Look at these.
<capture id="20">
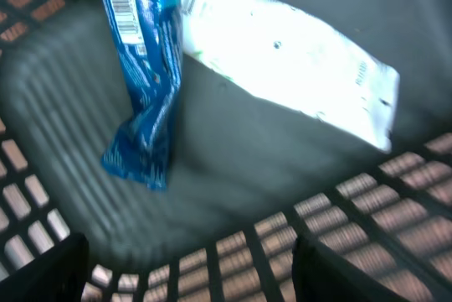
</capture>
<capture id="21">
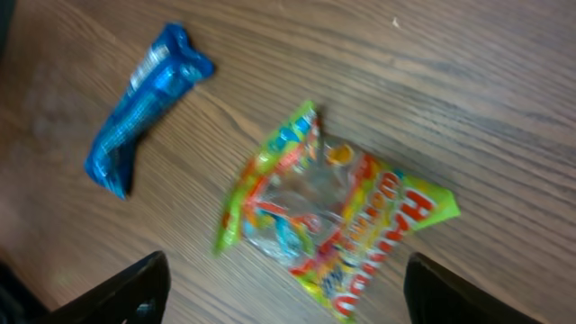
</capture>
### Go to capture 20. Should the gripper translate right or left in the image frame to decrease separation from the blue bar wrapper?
Left

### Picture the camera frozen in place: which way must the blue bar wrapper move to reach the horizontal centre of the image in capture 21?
Right

